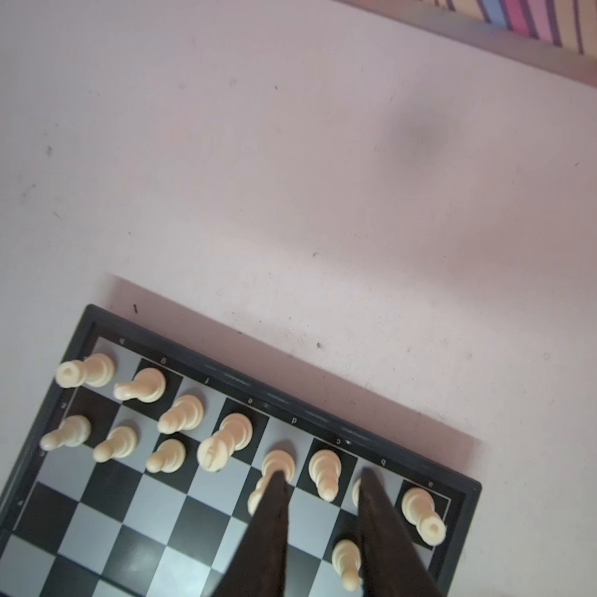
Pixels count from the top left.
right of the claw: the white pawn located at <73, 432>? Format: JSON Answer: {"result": false}
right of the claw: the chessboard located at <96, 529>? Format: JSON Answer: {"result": false}
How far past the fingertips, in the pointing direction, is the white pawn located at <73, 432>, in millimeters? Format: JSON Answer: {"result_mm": 73}
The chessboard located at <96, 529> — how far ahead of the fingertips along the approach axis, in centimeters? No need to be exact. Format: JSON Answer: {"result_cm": 5}
